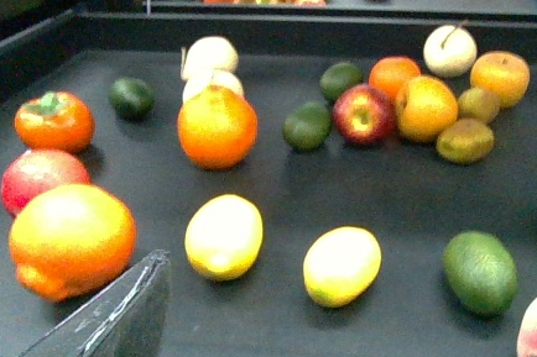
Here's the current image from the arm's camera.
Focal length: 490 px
To get the large orange fruit at [71, 239] sliding toward the green avocado, which side of it do I hit, left or right, camera view?
=> Left.
If the large orange fruit at [71, 239] tows the green avocado behind it, which way is the pair heading in the image, right or left?
=> Left.
